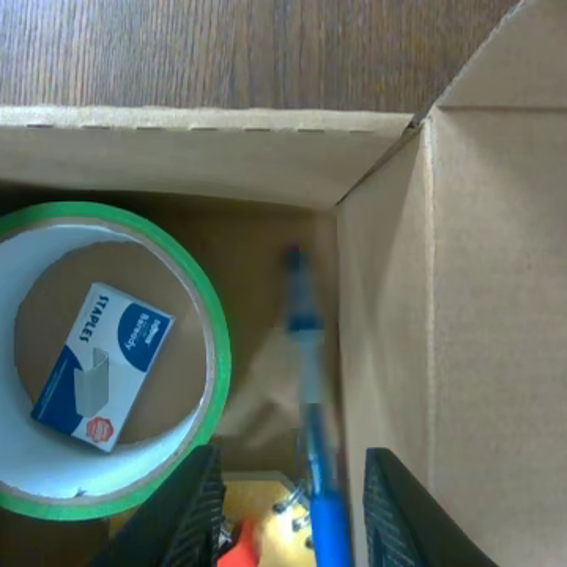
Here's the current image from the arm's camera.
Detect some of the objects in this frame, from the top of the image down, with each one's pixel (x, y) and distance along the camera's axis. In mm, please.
Staples eraser box: [112, 345]; 177 mm
yellow object: [254, 495]; 178 mm

